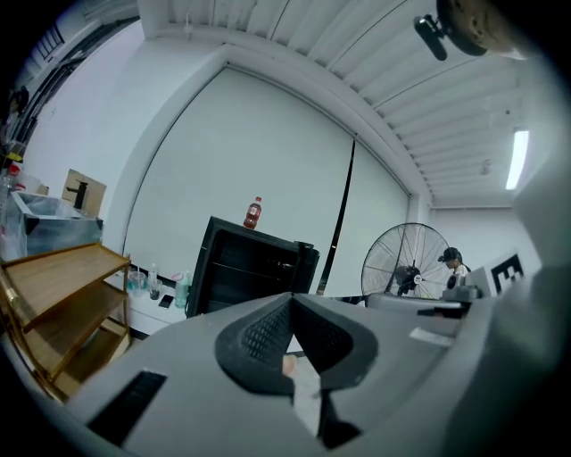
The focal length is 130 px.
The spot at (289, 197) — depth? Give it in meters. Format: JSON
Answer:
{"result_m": 1.1}
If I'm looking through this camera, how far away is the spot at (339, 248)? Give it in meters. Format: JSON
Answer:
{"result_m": 1.3}
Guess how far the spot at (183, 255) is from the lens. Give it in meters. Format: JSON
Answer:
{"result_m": 0.8}
